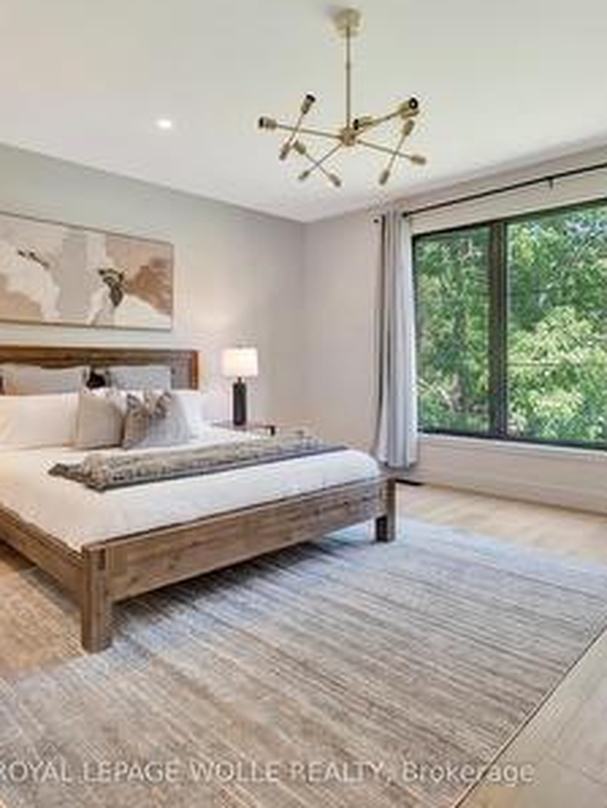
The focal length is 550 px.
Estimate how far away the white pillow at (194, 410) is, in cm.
394.1
